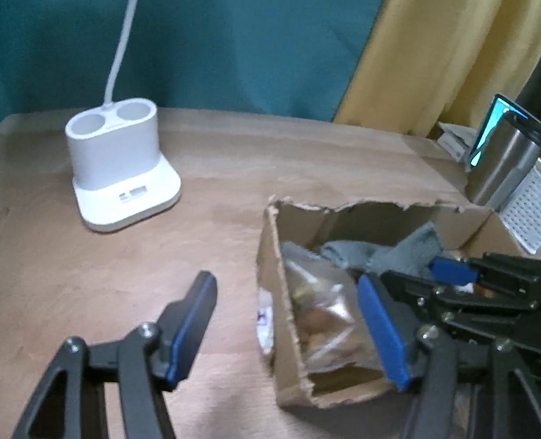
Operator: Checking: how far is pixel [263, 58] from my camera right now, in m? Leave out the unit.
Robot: 0.331
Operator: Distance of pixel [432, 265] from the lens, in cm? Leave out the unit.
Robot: 18.2
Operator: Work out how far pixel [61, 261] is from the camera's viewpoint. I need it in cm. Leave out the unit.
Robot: 17.6
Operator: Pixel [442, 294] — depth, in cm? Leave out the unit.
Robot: 12.7
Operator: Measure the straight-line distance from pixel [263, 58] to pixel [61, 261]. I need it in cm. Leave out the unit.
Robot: 34.2
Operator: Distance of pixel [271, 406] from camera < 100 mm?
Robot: no
